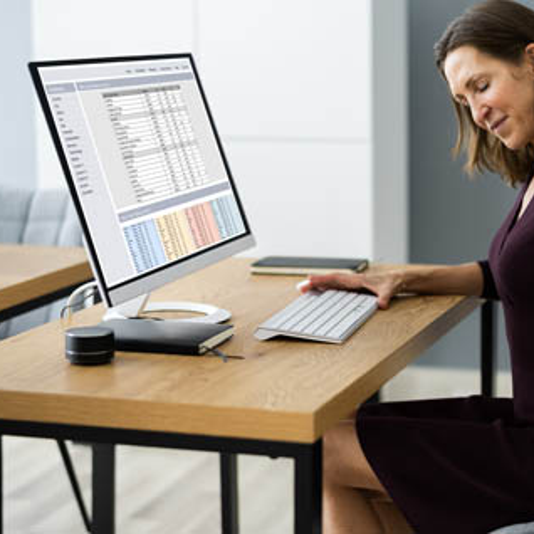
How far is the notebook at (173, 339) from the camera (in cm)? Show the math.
Edges: (98, 324), (233, 331)
Actual size ≈ 21.0 cm
Size in the image = √((233 − 98)² + (331 − 324)²) = 135 px
Focal length ≈ 1190 px
Depth = focal length × actual size / size in the image = 1190 × 21.0 / 135 = 185.1 cm
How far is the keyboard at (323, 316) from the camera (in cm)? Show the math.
Edges: (255, 335), (377, 299)
Actual size ≈ 21.6 cm
Size in the image = √((377 − 255)² + (335 − 299)²) = 127 px
Depth = focal length × actual size / size in the image = 1190 × 21.6 / 127 = 202.4 cm
